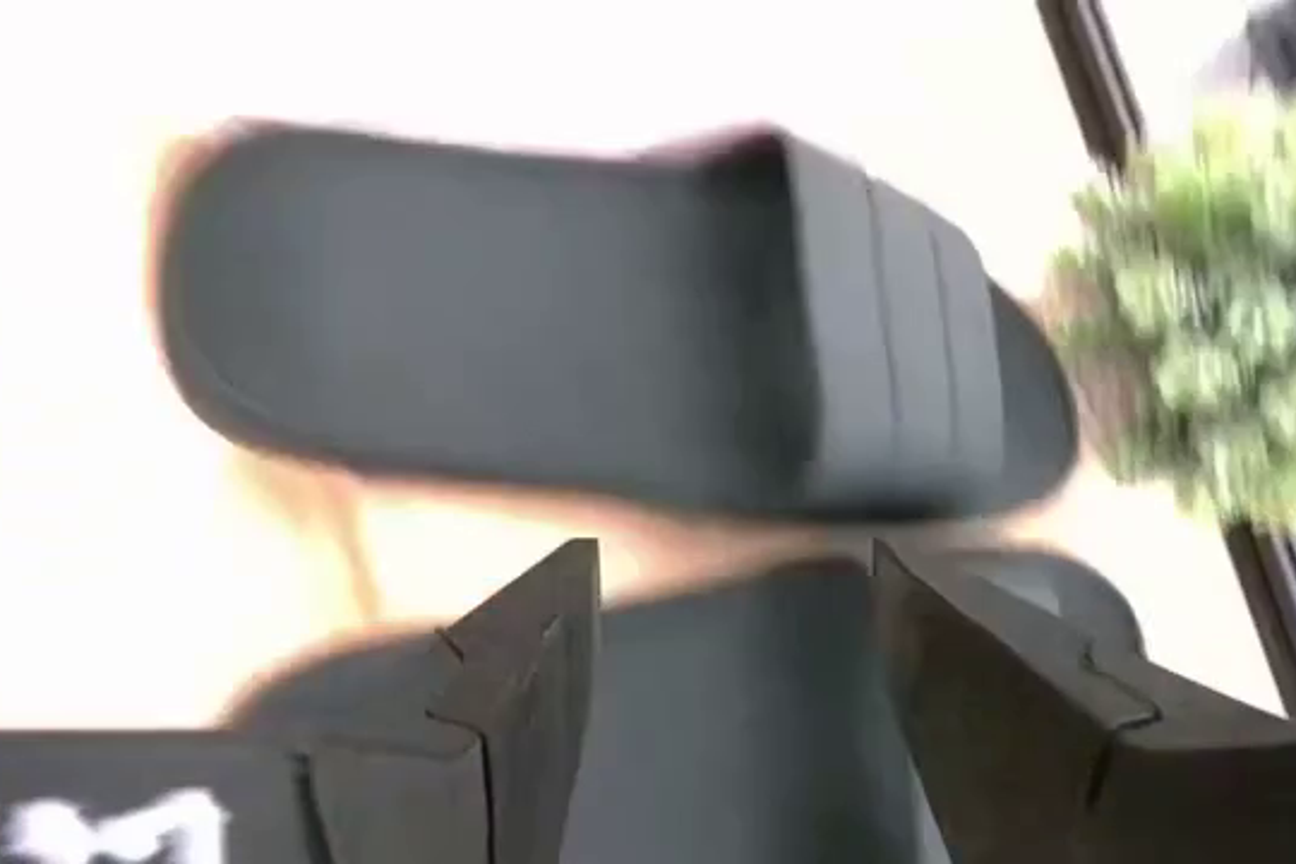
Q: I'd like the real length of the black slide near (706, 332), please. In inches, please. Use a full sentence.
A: Based on the photo, the length of the black slide near (706, 332) is estimated at 8.5 inches.
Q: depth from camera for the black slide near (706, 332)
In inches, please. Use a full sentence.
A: The range from the camera to the black slide near (706, 332) is 7.3 inches.
